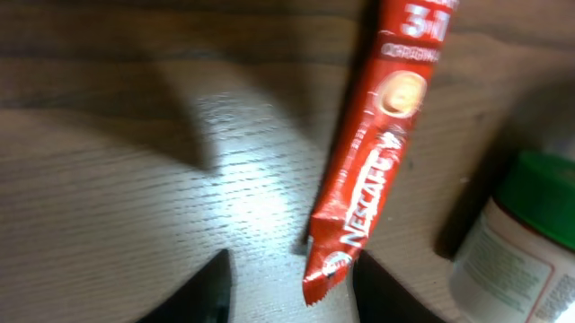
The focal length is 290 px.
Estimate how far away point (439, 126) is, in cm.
13.1
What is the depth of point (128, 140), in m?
0.10
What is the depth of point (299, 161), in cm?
12.1
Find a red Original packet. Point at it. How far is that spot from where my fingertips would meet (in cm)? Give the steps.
Where the fingertips would meet: pixel (286, 264), depth ≈ 9.5 cm
Red Original packet: pixel (390, 92), depth ≈ 10.1 cm
Forward = object depth - fingertip depth = 10.1 - 9.5 = 0.6 cm
Right of the fingertips ≈ 3.6 cm
Down from the fingertips ≈ -5.7 cm
Straight-line distance = √(forward² + right² + down²) = √(0.6² + 3.6² + (-5.7)²) = 6.8 cm
